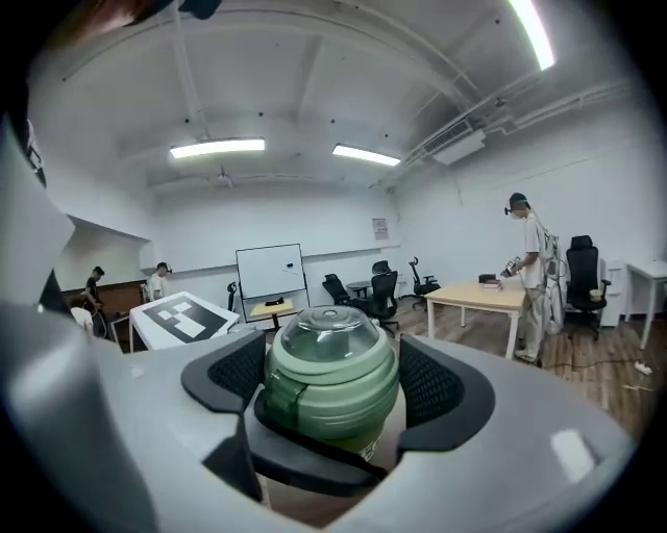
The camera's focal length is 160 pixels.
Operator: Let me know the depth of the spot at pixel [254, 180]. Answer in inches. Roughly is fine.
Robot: approx. 112 in
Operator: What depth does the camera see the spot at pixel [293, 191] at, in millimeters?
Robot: approx. 3199 mm
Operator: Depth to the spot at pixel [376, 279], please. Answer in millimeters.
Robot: approx. 2192 mm
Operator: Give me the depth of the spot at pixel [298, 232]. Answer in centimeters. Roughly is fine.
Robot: approx. 321 cm
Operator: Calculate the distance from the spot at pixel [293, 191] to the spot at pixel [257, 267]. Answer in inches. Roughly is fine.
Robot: approx. 70 in
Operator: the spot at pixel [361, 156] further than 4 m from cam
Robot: nope
